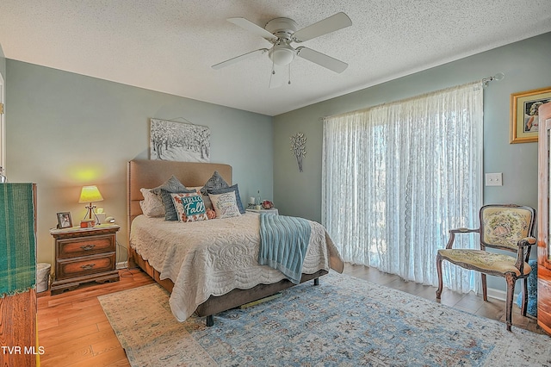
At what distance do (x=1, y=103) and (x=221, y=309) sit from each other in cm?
305

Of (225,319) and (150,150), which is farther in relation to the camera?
(150,150)

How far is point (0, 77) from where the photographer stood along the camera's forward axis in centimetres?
269

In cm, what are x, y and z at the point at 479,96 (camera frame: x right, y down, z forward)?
(218, -94, 289)

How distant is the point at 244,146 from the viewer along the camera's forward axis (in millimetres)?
5340

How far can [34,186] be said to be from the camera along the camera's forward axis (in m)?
1.18

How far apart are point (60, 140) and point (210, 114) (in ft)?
7.27

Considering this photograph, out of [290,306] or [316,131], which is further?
[316,131]

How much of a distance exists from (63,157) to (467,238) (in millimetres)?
4957

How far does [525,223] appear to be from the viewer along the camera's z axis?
99.3 inches

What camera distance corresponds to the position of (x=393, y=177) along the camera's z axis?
11.9 ft

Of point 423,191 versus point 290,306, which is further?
point 423,191

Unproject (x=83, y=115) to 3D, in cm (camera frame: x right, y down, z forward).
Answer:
(-257, -91, 360)

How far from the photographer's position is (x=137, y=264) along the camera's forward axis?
12.2ft

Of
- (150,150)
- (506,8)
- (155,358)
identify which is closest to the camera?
(155,358)

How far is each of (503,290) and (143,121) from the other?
4.98m

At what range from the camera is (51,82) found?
337cm

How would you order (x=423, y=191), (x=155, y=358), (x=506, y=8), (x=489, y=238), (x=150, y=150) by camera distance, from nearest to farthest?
1. (x=155, y=358)
2. (x=506, y=8)
3. (x=489, y=238)
4. (x=423, y=191)
5. (x=150, y=150)

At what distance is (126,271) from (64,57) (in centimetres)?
274

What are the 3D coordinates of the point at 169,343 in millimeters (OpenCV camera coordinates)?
(-796, 1196, 2018)

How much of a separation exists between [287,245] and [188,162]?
2.53 metres

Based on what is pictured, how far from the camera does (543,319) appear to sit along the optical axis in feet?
7.03

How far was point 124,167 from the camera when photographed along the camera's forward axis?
3.92 m
